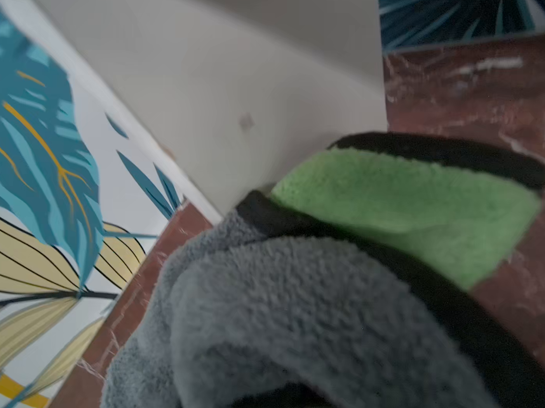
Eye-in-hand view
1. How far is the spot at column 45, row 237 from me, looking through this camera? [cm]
About 26.9 cm.
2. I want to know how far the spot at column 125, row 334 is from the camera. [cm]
About 26.7 cm.
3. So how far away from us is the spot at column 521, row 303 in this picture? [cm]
About 18.7 cm.
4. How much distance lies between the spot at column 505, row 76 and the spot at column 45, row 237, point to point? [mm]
About 503 mm.
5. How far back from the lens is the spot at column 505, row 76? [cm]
About 28.3 cm.
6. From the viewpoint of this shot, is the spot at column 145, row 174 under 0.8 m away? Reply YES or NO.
YES.
